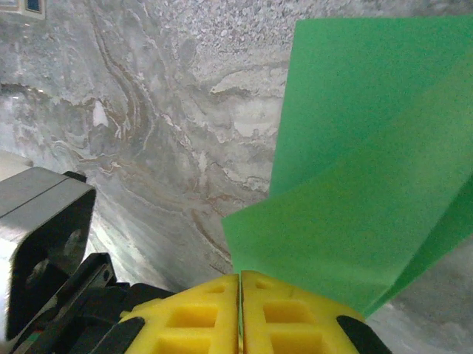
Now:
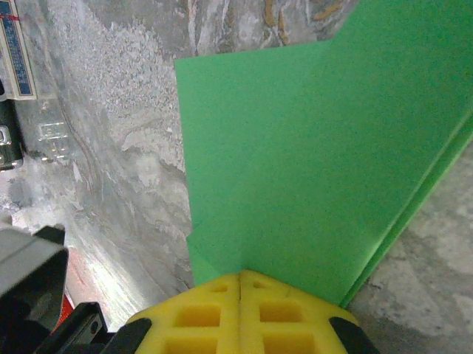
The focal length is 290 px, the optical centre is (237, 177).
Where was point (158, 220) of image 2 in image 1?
[253, 177]
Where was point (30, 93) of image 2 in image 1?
[39, 10]
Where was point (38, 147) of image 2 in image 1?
[24, 80]
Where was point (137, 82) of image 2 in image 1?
[277, 11]
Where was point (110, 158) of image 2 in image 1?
[181, 100]
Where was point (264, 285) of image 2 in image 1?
on the gripper
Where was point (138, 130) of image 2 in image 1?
[256, 70]
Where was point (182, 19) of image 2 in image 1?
out of view
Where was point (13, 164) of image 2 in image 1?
out of view
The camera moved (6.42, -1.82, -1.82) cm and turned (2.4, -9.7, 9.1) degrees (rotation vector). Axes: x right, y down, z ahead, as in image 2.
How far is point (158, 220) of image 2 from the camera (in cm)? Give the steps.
Match in image 1: (253, 177)
Lens distortion: small
Without the rotation = (253, 177) rotated by (-2.4, 9.7, -9.1) degrees = (304, 183)
Parallax in x = 304 - 158 = 146 px
Pixels from centre = 304 - 237 = 67 px
Depth = (focal length · move right - pixels from centre · move ahead) / parallax = (290 · 6.42 - 67 · (-1.82)) / 146 = (1861.8 - (-121.94)) / 146 = 1983.74 / 146 = 13.6 cm
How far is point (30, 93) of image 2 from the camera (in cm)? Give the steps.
Match in image 1: (39, 10)
Lens distortion: small
Without the rotation = (39, 10) rotated by (-2.4, 9.7, -9.1) degrees = (87, 66)
Parallax in x = 87 - 30 = 57 px
Pixels from centre = 87 - 237 = -150 px
Depth = (focal length · move right - pixels from centre · move ahead) / parallax = (290 · 6.42 - (-150) · (-1.82)) / 57 = (1861.8 - 273) / 57 = 1588.8 / 57 = 27.9 cm
